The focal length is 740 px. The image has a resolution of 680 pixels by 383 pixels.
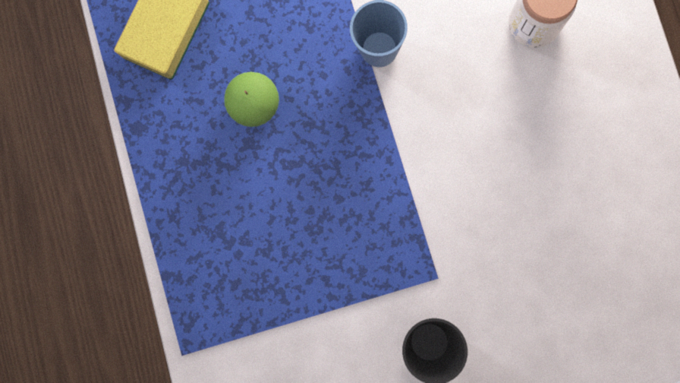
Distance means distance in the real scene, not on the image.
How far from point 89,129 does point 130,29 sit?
101.4cm

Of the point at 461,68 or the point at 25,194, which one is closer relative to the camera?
the point at 461,68

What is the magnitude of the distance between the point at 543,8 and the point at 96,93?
134.4 centimetres

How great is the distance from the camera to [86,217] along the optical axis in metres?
1.842

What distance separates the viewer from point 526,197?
90.6 centimetres

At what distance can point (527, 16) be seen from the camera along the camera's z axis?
2.775 ft

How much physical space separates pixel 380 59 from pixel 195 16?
0.242m

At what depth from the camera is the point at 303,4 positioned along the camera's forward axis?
3.103 feet

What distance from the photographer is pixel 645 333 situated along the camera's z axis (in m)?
0.880

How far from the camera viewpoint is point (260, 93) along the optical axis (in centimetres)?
87.7

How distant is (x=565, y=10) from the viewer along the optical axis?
825 millimetres

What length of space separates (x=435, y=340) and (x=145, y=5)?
1.780 feet

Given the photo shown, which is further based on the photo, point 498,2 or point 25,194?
point 25,194

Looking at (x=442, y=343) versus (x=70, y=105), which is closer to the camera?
(x=442, y=343)

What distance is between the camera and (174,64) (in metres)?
0.927

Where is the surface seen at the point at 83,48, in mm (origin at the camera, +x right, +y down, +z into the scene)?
(-651, -363, 1889)

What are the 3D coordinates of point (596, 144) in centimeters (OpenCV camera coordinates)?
(31.2, -5.8, 90.7)
